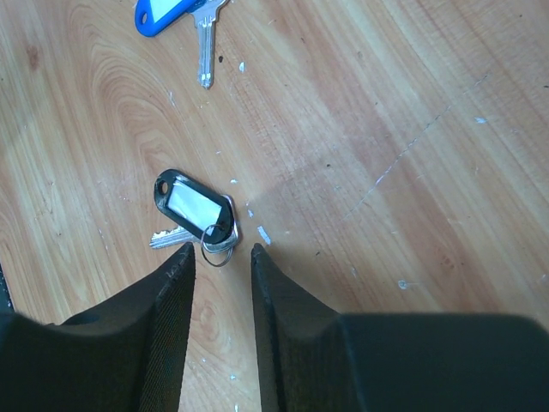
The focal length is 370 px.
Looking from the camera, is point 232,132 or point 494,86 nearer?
point 494,86

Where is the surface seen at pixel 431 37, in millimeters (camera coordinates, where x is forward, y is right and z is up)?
(121, 49, 53)

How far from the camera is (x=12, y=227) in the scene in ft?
0.793

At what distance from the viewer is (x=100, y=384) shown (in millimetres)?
52

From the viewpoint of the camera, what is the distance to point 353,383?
31 millimetres

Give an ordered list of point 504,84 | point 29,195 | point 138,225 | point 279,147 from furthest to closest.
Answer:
point 29,195, point 138,225, point 279,147, point 504,84

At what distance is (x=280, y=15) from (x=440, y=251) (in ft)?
0.340

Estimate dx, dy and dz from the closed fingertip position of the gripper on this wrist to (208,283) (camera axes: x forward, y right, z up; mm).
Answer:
(17, -9, -16)

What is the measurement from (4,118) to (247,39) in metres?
0.201

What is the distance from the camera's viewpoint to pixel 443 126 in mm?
121

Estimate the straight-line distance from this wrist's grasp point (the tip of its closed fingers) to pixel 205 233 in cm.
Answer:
1.7

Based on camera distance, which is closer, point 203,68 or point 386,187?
point 386,187

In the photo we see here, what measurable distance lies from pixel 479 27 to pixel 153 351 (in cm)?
12.6

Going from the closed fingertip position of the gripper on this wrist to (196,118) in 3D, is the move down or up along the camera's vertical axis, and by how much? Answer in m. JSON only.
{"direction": "up", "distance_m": 0.058}

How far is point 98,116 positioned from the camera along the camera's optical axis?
0.638 ft

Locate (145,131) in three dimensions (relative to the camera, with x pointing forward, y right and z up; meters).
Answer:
(0.179, -0.065, 0.037)

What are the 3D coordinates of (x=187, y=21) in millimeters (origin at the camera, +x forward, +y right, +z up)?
(164, -40, 84)

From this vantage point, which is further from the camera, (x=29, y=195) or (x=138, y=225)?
(x=29, y=195)

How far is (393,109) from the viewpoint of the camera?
127 millimetres

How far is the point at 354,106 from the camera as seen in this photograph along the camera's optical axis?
13.3cm

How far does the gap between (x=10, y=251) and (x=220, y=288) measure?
0.601 feet

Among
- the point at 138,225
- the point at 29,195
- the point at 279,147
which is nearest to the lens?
the point at 279,147

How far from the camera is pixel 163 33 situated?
170 millimetres

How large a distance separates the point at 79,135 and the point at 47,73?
5.2cm

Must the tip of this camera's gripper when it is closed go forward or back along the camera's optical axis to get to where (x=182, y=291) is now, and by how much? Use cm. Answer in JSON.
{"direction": "back", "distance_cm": 4.2}

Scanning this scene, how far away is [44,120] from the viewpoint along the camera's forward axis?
0.715 ft

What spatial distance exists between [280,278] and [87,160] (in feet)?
0.497
